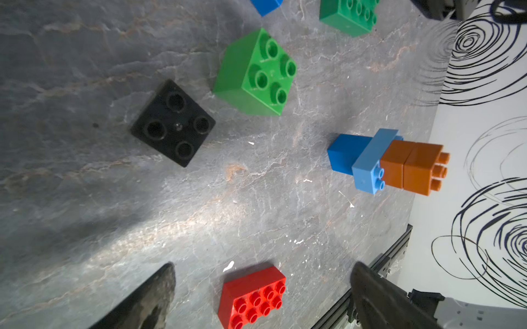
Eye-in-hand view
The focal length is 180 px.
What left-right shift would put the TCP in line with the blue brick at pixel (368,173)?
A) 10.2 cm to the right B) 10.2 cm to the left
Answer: A) 10.2 cm to the right
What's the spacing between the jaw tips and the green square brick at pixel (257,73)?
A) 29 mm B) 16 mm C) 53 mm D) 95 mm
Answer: D) 95 mm
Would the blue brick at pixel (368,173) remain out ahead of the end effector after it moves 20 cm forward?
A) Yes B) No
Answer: B) No
